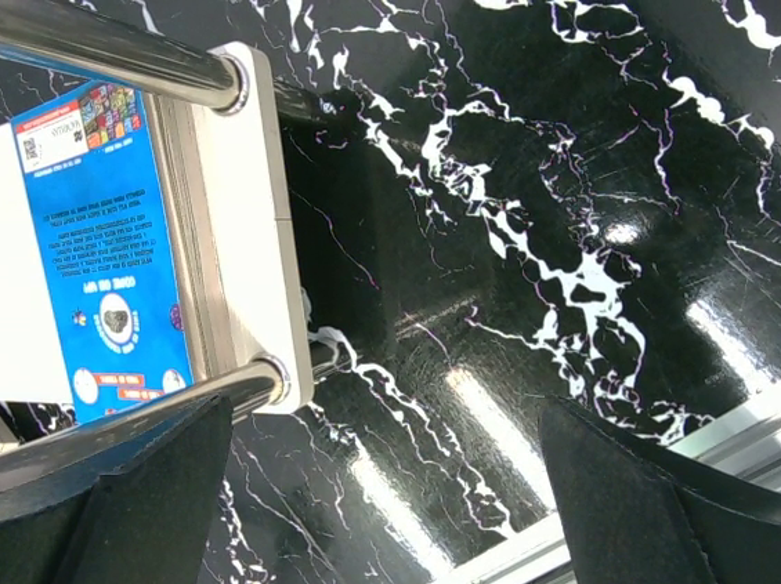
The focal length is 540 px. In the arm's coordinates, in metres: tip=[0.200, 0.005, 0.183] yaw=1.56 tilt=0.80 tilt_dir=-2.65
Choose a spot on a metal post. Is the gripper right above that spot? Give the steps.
Metal post: at (57, 35)
Going straight down, the gripper lands at: (526, 317)
Error right in the picture ≈ -0.133 m
Error up in the picture ≈ 0.120 m
Picture right, in the arm's axes = (cos(yaw), sin(yaw)) = (cos(1.56), sin(1.56)) = (0.011, 1.000)
Picture up, in the arm's axes = (-sin(yaw), cos(yaw)) = (-1.000, 0.011)
Move = error right × picture right + error up × picture up = -0.133 × (0.011, 1.000) + 0.120 × (-1.000, 0.011) = (-0.121, -0.132) m
New position = tip + move = (0.200, 0.005) + (-0.121, -0.132) = (0.079, -0.127) m
Distance to move = √((-0.121)² + (-0.132)²) = 0.179 m
Lined up (within 0.02 m)? 0.179 ≥ 0.02, so no
